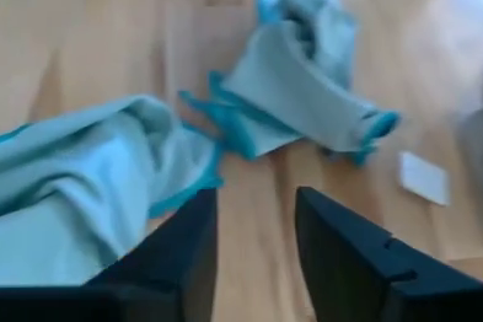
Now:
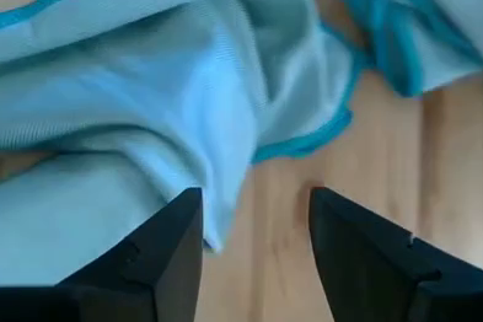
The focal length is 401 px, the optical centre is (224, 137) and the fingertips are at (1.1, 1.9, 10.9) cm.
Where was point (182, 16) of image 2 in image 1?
[98, 128]
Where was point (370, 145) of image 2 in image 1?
[239, 198]
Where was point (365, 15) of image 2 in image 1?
[213, 117]
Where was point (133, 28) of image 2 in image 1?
[71, 138]
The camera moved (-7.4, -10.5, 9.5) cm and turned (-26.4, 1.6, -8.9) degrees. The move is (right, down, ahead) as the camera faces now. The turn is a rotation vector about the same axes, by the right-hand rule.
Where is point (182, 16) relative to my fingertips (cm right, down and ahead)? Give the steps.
In image 1: (98, 128)
Lens distortion: small
Corrected for the turn = (98, 128) rotated by (26.4, -1.6, 8.9) degrees = (86, -99)
Shift in y = -99 - 16 = -115 px
Pixels from centre = -99 - 137 = -236 px
Depth = (focal length * move down - pixels from centre * move ahead) / shift = (401 * (-10.5) - (-236) * 9.5) / (-115) = (-4210.5 - (-2242)) / (-115) = -1968.5 / (-115) = 17.1 cm
Right of the camera = (x - centre x) * depth / focal length = (182 - 224) * 17.1 / 401 = -1.8 cm
Down from the camera = (y - centre y) * depth / focal length = (16 - 137) * 17.1 / 401 = -5.2 cm
Offset = (right, down, depth) - fingertips = (-1.8, -5.2, 17.1) - (1.1, 1.9, 10.9) = (-2.9, -7.1, 6.2) cm
Between the fingers? no
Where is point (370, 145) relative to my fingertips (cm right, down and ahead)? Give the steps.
In image 1: (239, 198)
Lens distortion: small
Corrected for the turn = (239, 198) rotated by (26.4, -1.6, 8.9) degrees = (233, 10)
Shift in x = 233 - 370 = -137 px
Pixels from centre = 233 - 224 = 9 px
Depth = (focal length * move right - pixels from centre * move ahead) / shift = (401 * (-7.4) - 9 * 9.5) / (-137) = (-2967.4 - 85.5) / (-137) = -3052.9 / (-137) = 22.3 cm
Right of the camera = (x - centre x) * depth / focal length = (370 - 224) * 22.3 / 401 = 8.1 cm
Down from the camera = (y - centre y) * depth / focal length = (145 - 137) * 22.3 / 401 = 0.4 cm
Offset = (right, down, depth) - fingertips = (8.1, 0.4, 22.3) - (1.1, 1.9, 10.9) = (7.0, -1.5, 11.4) cm
Between the fingers? no
